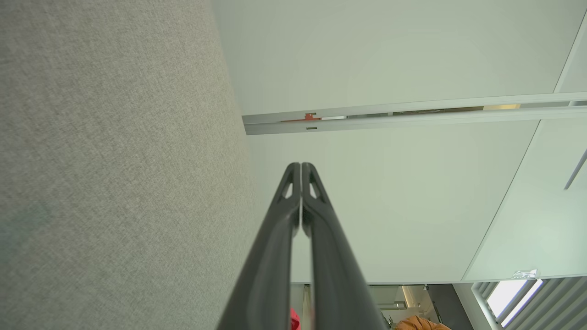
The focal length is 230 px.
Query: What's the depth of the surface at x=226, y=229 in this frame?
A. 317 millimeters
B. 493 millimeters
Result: A
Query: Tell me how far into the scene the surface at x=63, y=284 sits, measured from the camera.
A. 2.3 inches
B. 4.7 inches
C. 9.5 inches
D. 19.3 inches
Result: B
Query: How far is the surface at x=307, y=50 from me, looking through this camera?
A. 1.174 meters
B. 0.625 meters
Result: B
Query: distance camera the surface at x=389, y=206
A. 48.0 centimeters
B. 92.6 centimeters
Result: B
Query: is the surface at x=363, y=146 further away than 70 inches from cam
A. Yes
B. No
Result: B
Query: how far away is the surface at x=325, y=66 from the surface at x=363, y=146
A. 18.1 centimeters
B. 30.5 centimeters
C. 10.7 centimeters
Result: B
